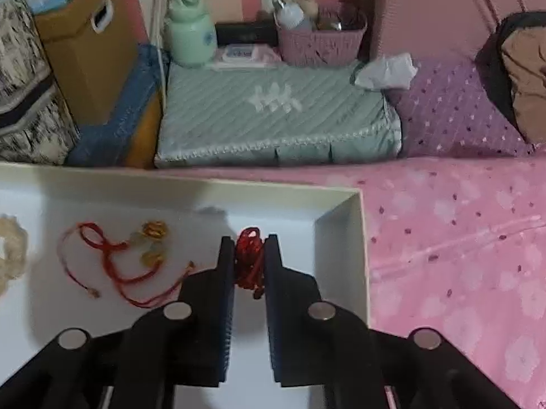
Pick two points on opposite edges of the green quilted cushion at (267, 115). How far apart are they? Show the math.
Real span ≈ 45.8 cm
Endpoints: (163, 115), (398, 115)
Apparent span = 398 - 163 = 235 px
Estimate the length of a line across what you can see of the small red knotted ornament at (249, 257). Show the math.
Real span ≈ 2.2 cm
Endpoints: (249, 227), (249, 290)
Apparent span = 290 - 227 = 63 px
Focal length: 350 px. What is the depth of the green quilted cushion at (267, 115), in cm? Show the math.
Depth = focal length · real span / apparent span = 350 · 45.8 / 235 = 68.2 cm
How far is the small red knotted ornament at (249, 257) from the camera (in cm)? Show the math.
Depth = focal length · real span / apparent span = 350 · 2.2 / 63 = 12.2 cm
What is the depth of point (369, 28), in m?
0.686
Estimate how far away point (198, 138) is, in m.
0.623
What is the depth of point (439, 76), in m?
0.617
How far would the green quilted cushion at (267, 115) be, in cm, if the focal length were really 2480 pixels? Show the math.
Depth = focal length · real span / apparent span = 2480 · 45.8 / 235 = 483.3 cm
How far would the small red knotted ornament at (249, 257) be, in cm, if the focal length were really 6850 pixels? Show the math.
Depth = focal length · real span / apparent span = 6850 · 2.2 / 63 = 239.2 cm
